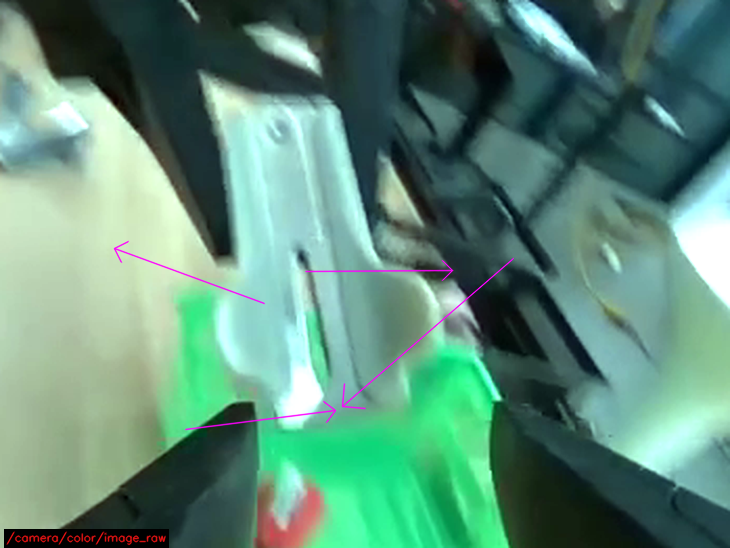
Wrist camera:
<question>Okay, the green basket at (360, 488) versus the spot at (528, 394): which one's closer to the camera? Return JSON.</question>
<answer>{"answer": "green basket at (360, 488)"}</answer>
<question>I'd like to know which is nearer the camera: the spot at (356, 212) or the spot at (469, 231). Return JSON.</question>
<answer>{"answer": "spot at (356, 212)"}</answer>
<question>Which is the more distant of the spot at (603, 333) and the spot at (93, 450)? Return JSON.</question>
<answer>{"answer": "spot at (603, 333)"}</answer>
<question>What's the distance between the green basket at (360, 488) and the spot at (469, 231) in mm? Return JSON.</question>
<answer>{"answer_mm": 316}</answer>
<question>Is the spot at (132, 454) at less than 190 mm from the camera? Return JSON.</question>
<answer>{"answer": false}</answer>
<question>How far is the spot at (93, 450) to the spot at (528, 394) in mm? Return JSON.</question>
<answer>{"answer_mm": 224}</answer>
